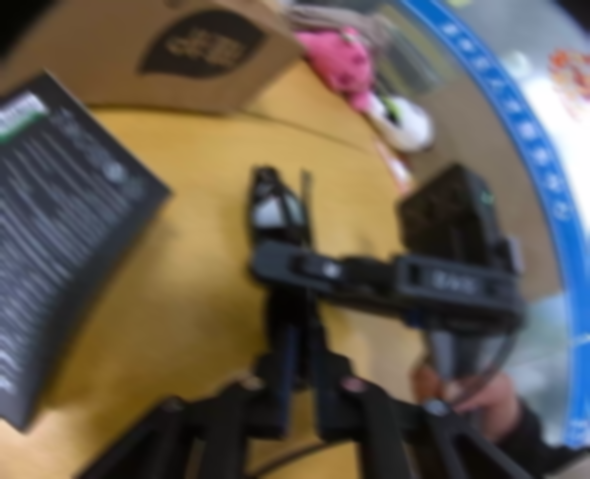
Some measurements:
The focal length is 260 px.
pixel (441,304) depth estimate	101 millimeters.
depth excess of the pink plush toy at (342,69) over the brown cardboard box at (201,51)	287 millimeters.
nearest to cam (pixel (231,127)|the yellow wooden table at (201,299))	The yellow wooden table at (201,299).
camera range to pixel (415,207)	183 millimeters.
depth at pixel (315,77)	415 millimeters.
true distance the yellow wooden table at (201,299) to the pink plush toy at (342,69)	462 millimeters.
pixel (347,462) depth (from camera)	134 millimeters.
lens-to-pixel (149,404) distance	81 millimeters.
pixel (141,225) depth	74 millimeters.
